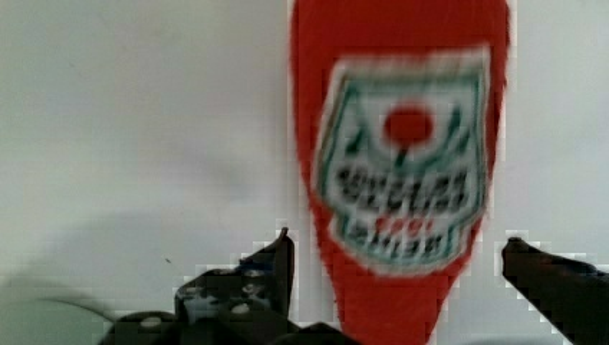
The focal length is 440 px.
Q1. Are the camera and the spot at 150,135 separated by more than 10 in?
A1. Nope

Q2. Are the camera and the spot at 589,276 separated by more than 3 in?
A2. Yep

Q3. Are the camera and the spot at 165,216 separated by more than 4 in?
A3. Yep

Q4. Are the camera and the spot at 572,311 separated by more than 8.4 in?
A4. Nope

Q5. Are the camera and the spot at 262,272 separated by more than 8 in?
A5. Nope

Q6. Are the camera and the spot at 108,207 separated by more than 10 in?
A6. Nope

